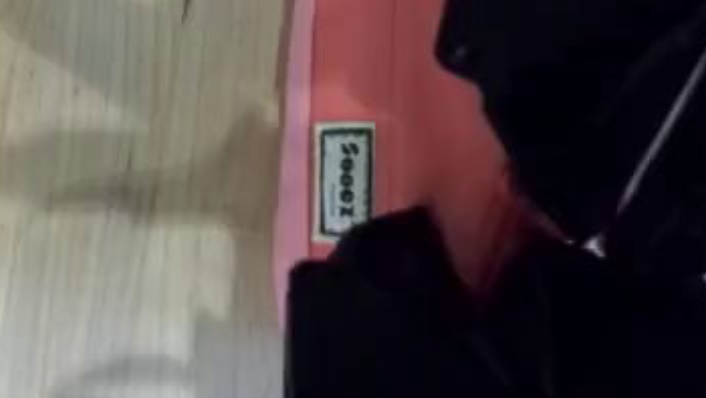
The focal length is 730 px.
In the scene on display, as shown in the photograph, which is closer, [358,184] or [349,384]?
[349,384]

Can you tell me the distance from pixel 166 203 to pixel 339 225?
68 millimetres

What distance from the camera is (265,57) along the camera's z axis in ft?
0.864

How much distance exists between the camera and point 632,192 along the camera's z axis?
0.164m

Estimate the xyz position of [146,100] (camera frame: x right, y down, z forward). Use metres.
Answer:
(-0.074, -0.035, 0.255)

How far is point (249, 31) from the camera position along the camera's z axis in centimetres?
26.3

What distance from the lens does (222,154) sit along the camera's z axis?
259 millimetres

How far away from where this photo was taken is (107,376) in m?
0.248

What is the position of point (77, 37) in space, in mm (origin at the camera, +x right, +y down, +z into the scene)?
(-98, -58, 252)

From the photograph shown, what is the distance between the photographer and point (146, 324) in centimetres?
25.2

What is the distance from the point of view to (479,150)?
7.38 inches

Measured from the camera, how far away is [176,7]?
25.9 centimetres

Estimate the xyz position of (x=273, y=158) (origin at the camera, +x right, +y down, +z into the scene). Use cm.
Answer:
(-2.9, -1.5, 26.2)

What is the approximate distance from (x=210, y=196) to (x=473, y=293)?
0.116 meters

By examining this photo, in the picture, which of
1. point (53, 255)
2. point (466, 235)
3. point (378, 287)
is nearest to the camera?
point (378, 287)

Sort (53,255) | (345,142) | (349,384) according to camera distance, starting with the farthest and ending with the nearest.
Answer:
1. (53,255)
2. (345,142)
3. (349,384)

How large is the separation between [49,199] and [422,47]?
0.138m

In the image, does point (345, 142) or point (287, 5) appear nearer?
point (345, 142)

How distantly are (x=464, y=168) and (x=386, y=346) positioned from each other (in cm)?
6.3

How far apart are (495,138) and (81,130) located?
0.147m

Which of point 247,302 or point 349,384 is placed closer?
point 349,384

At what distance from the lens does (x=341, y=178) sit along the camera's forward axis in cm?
22.5

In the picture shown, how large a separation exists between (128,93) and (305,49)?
6.9 cm
